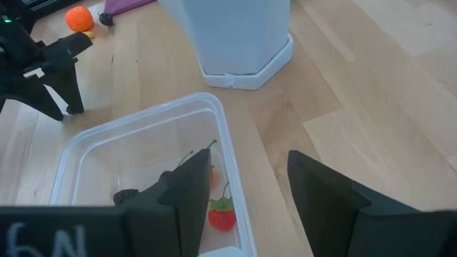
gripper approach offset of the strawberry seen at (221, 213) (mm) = 71
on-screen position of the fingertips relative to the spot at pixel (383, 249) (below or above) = above
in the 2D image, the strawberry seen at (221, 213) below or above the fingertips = below
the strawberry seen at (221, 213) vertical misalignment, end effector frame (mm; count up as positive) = -87
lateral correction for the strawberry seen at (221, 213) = left
